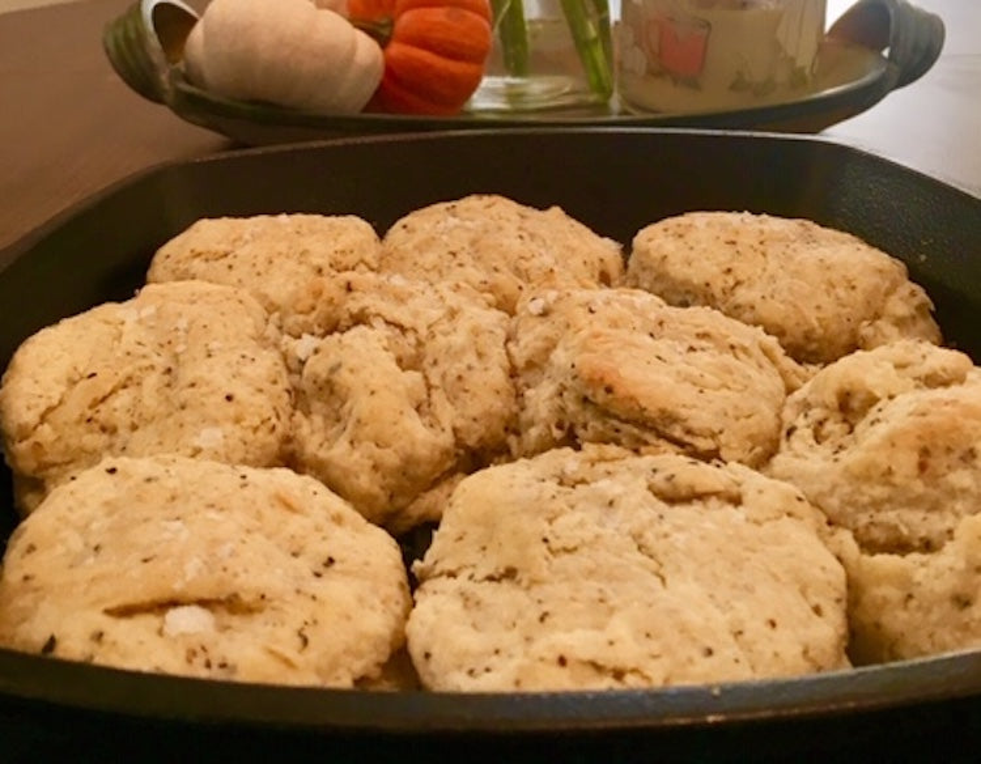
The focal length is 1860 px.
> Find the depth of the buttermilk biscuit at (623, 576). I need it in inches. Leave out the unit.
12.4
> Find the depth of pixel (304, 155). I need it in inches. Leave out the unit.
17.5
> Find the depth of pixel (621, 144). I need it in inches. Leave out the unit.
17.6
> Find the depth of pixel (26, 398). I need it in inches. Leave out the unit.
14.2
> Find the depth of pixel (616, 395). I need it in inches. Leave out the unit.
13.6
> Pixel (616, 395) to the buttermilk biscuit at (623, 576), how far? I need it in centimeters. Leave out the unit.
4.4
